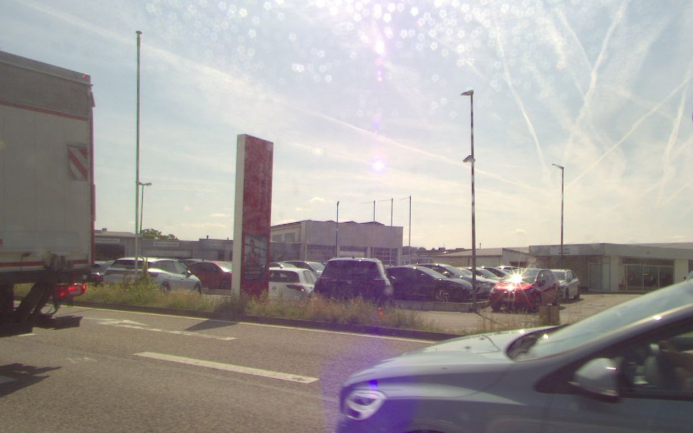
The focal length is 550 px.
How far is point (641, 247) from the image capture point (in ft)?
129

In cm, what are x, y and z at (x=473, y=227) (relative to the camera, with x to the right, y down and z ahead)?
(490, 40, 2081)

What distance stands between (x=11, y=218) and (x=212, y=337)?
363cm

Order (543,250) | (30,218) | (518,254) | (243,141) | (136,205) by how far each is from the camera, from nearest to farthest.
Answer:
(30,218)
(243,141)
(136,205)
(543,250)
(518,254)

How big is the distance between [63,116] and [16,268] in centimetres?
190

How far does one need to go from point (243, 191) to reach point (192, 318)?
3460mm

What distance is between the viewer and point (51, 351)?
789 centimetres

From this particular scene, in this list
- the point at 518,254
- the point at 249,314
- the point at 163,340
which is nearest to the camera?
the point at 163,340

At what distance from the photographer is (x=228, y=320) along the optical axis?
11555 millimetres

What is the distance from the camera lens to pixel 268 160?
574 inches

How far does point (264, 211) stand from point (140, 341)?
615cm

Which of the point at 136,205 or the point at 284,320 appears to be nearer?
the point at 284,320

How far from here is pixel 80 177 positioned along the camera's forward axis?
24.1 ft

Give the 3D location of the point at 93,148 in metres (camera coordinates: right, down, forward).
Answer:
(-3.32, -0.85, 7.37)

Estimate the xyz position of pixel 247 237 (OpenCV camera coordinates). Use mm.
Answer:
(-2485, 525, 13832)

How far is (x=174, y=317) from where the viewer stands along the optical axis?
11936mm

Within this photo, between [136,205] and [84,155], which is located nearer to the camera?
[84,155]

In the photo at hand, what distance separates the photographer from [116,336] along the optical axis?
9.27 meters

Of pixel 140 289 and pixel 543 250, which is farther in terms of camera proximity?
pixel 543 250

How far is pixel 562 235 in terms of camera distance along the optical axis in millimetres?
35469

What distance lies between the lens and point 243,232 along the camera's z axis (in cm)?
1378

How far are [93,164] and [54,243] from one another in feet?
3.75

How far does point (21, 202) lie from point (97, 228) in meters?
0.93
